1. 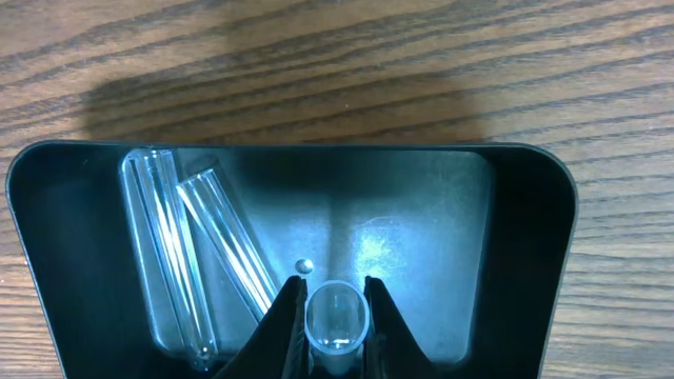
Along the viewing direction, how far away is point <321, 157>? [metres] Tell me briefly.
In camera coordinates, point <321, 157> has a depth of 0.149 m.
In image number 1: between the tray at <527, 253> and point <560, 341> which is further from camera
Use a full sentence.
In terms of distance to the camera, between the tray at <527, 253> and point <560, 341> the larger belongs to point <560, 341>.
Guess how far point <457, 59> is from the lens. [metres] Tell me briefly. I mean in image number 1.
Point <457, 59> lies at roughly 0.134 m from the camera.
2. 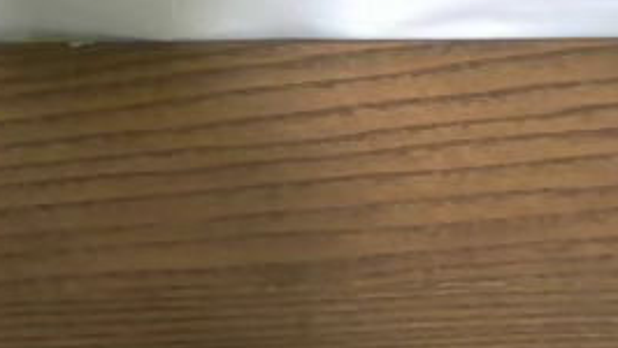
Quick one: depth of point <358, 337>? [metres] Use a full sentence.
From where the picture was taken, point <358, 337> is about 0.229 m away.
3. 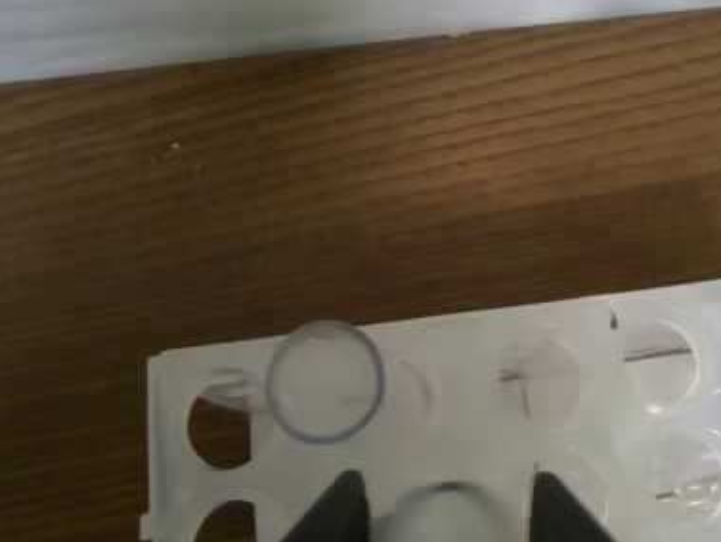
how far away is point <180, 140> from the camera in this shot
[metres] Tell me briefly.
In camera coordinates, point <180, 140> has a depth of 0.251 m.
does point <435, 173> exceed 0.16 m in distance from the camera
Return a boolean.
true
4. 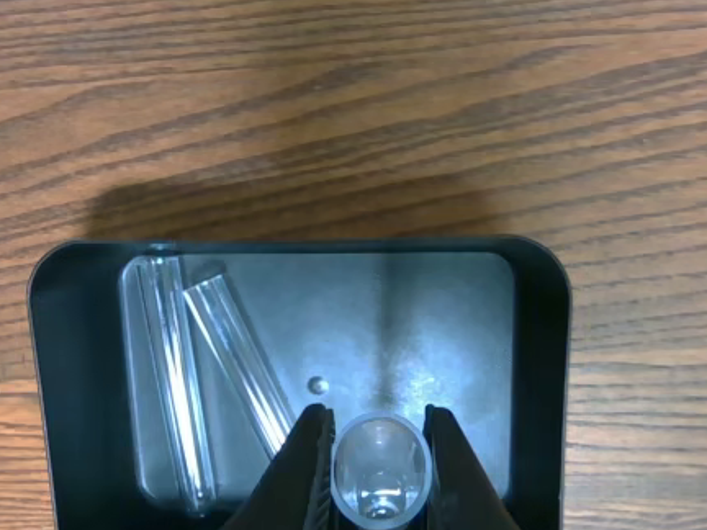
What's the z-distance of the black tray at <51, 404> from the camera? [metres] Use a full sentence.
The black tray at <51, 404> appears at a camera distance of 0.194 m.
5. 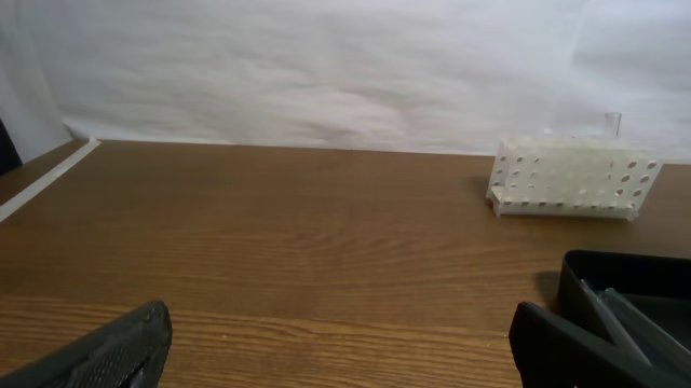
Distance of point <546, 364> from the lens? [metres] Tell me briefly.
Point <546, 364> lies at roughly 0.079 m from the camera.
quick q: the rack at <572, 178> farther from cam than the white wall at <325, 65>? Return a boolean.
false
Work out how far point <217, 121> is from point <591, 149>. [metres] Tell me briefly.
The distance separating point <217, 121> and point <591, 149> is roughly 0.574 m.
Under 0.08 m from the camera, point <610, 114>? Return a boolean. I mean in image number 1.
false
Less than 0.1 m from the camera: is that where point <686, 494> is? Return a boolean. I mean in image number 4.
false
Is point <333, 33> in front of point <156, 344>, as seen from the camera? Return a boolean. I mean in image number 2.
false
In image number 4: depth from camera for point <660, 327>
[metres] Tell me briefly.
The range from the camera to point <660, 327> is 0.210 m.
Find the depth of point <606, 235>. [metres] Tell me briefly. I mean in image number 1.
The z-distance from the camera to point <606, 235> is 0.151 m.
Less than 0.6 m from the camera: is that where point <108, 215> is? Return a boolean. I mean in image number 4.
true
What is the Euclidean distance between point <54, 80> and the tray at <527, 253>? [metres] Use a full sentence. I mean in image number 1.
The tray at <527, 253> lies at a distance from point <54, 80> of about 0.209 m.
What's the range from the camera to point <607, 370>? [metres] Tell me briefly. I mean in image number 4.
The camera is separated from point <607, 370> by 0.214 m.
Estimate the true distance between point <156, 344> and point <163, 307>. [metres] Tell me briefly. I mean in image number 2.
Between point <156, 344> and point <163, 307>, the distance is 0.011 m.
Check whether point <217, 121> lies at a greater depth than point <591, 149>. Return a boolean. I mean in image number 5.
true
